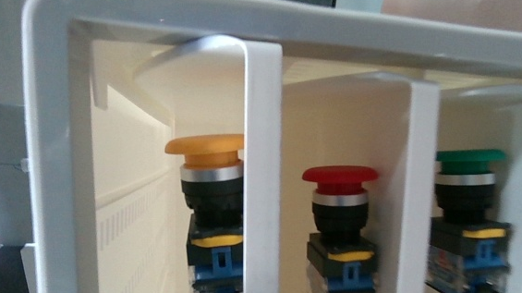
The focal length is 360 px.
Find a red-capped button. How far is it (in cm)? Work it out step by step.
Location: (336, 179)
Edges: (306, 180), (370, 180)
Size in pixels = 370 − 306 = 64 px
Actual size ≈ 3.1 cm
Depth = focal length × actual size ÷ size in pixels = 360 × 3.1 ÷ 64 = 17.4 cm
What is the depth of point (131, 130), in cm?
20.4
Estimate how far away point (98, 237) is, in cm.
13.7
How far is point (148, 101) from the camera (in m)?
0.235
